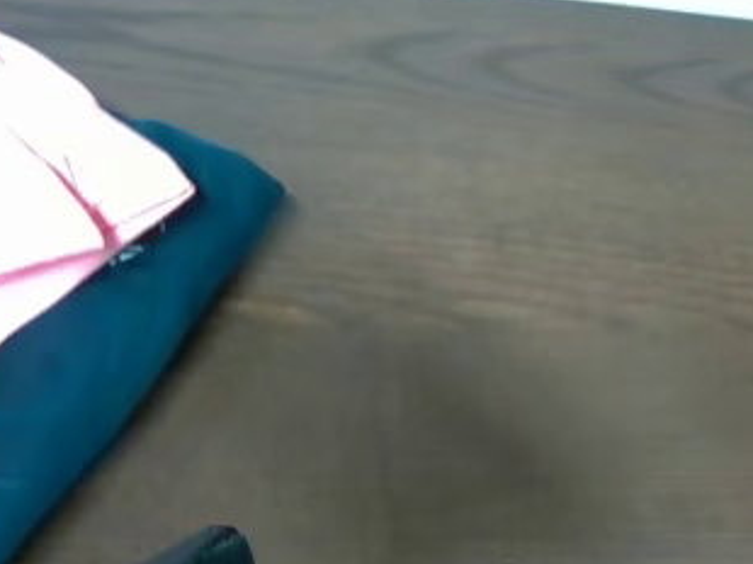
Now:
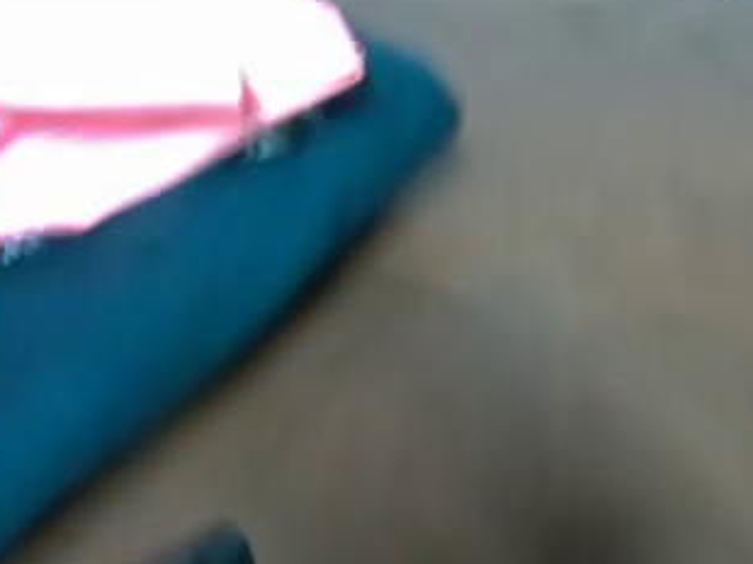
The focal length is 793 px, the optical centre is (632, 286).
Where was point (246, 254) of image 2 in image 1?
[126, 344]
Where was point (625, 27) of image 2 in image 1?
[426, 53]
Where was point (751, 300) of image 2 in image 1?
[542, 299]
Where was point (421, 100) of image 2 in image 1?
[246, 187]
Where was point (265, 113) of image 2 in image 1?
[123, 238]
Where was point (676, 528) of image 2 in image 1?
[489, 488]
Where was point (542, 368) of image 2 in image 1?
[379, 381]
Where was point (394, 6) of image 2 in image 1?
[211, 58]
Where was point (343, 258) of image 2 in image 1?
[204, 313]
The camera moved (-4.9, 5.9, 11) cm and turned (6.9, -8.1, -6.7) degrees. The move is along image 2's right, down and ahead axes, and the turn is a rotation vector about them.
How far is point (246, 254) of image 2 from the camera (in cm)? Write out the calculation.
Same point in image 1: (126, 344)
Lens distortion: small
Corrected for the turn = (126, 344) rotated by (-6.9, 8.1, 6.7) degrees = (259, 383)
Shift in y = 383 − 254 = 129 px
Pixels from centre = 383 − 286 = 97 px
Depth = (focal length × move down − pixels from centre × move ahead) / shift = (793 × 5.9 − 97 × 11) / 129 = (4678.7 − 1067) / 129 = 3611.7 / 129 = 28.0 cm
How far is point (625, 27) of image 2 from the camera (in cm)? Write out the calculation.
Same point in image 1: (426, 53)
Lens distortion: small
Corrected for the turn = (426, 53) rotated by (-6.9, 8.1, 6.7) degrees = (568, 143)
Shift in y = 143 − 27 = 116 px
Pixels from centre = 143 − 286 = -143 px
Depth = (focal length × move down − pixels from centre × move ahead) / shift = (793 × 5.9 − (-143) × 11) / 116 = (4678.7 − (-1573)) / 116 = 6251.7 / 116 = 53.9 cm
